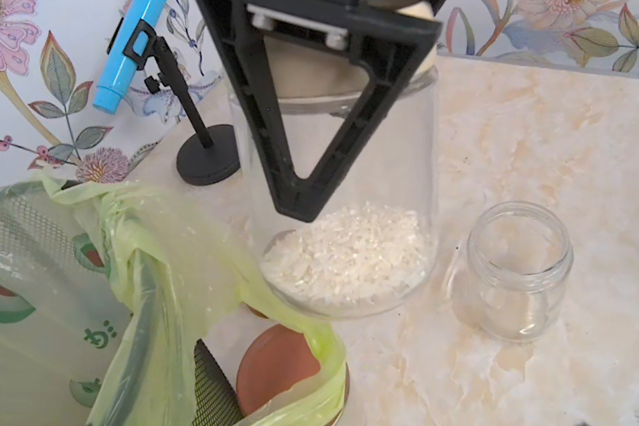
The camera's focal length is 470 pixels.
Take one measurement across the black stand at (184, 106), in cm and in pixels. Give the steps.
True span ≈ 21.3 cm
Edge pixels: (147, 24), (219, 181)
Apparent span = √((219 - 147)² + (181 - 24)²) = 173 px
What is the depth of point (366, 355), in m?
0.466
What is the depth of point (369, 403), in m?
0.436
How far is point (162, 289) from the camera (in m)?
0.228
